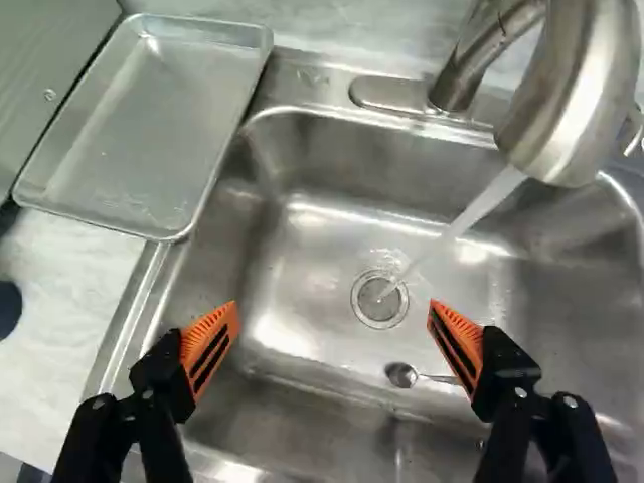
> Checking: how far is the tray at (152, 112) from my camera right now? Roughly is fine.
I'd say 30 centimeters.
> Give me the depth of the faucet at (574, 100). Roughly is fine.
Roughly 9 centimeters from the viewpoint.
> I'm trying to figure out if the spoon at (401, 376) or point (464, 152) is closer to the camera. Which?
Point (464, 152) is nearer the lens.
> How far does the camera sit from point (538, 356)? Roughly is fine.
Depth: 36 centimeters.
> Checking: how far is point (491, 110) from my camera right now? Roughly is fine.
It's 30 centimeters away.
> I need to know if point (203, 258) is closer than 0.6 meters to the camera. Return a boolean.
True
